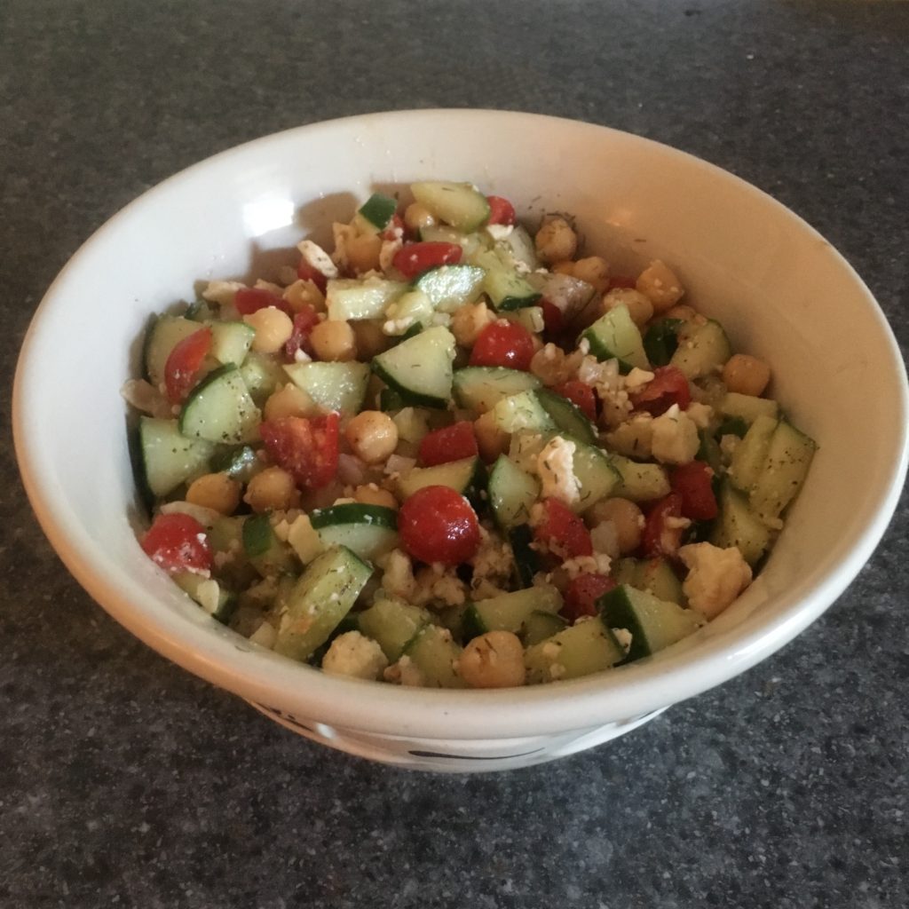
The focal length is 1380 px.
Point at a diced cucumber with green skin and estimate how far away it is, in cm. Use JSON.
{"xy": [319, 601], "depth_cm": 26.4}
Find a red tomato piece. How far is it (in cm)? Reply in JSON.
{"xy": [439, 526], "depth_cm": 27.6}
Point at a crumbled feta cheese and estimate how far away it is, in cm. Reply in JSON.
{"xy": [713, 576], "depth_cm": 26.7}
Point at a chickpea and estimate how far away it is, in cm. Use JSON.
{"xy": [493, 660], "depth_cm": 25.2}
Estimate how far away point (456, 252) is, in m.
0.33
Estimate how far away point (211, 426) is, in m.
0.30
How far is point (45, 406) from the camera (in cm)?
26.7
